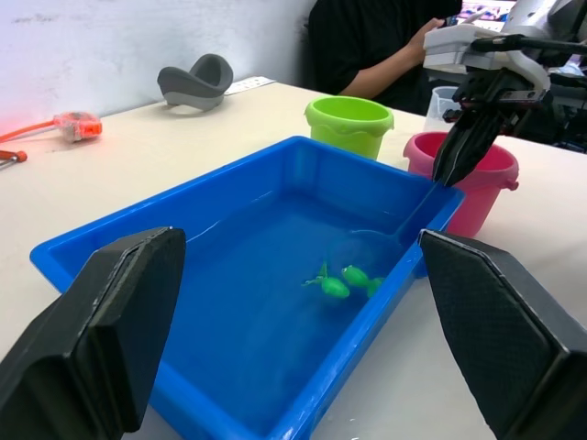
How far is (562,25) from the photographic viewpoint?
28.7 centimetres

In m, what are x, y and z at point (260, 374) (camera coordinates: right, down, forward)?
(-0.019, 0.105, 0.240)

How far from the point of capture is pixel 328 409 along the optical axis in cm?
22.7

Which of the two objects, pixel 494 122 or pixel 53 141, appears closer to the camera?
pixel 494 122

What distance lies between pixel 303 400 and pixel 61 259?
194 millimetres

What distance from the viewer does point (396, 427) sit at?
0.221 meters

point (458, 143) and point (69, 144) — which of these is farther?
point (69, 144)

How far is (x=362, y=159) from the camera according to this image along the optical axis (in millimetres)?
373

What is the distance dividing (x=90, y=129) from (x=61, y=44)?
17.4cm

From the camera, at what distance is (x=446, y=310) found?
8.8 centimetres

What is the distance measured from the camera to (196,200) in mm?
328

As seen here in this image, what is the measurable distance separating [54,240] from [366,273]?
247 millimetres

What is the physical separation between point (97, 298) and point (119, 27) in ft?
2.536

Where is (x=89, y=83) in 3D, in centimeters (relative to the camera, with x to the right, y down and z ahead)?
(-36.5, -24.5, 65.7)

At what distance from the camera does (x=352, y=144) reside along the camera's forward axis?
0.453 metres

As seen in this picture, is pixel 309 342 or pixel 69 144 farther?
pixel 69 144

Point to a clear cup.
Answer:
(439, 101)

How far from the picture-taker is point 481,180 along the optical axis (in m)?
0.332
